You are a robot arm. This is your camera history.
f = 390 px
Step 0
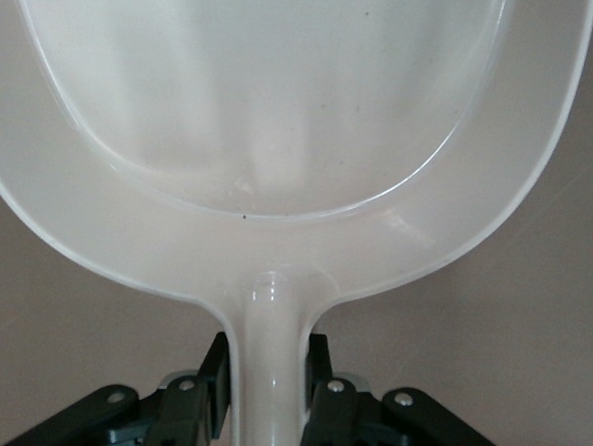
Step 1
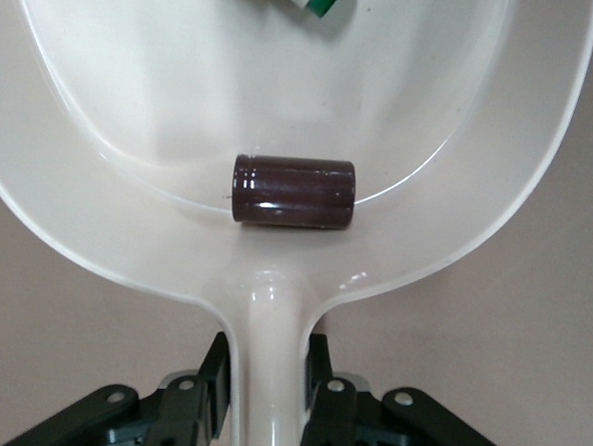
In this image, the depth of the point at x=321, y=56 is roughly 16.7 cm.
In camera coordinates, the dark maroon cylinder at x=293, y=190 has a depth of 15.8 cm.
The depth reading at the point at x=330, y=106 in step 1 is 17.4 cm.
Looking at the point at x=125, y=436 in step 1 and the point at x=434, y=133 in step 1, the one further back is the point at x=434, y=133 in step 1.
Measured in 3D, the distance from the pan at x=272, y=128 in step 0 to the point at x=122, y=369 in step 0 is 16.0 cm.
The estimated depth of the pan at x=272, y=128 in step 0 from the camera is 17.6 cm.
